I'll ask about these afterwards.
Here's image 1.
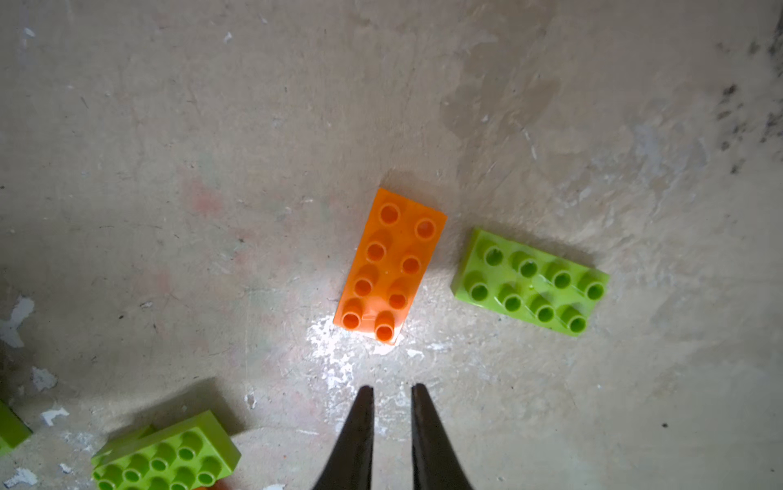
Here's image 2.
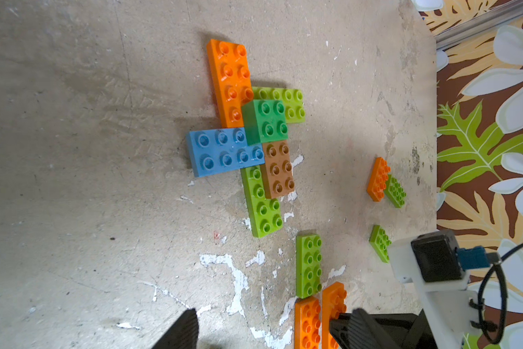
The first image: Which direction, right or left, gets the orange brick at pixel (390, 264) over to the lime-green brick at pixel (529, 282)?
right
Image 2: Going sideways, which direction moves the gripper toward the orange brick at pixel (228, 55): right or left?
left
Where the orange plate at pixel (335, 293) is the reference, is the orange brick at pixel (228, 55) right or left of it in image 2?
left
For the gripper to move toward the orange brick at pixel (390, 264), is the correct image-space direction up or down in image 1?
up
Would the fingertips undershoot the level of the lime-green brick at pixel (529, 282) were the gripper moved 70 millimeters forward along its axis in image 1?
No.
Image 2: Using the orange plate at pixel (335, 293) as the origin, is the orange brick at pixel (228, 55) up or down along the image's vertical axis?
up
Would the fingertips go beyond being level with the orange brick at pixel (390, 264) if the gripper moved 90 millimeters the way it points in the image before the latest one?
Yes.
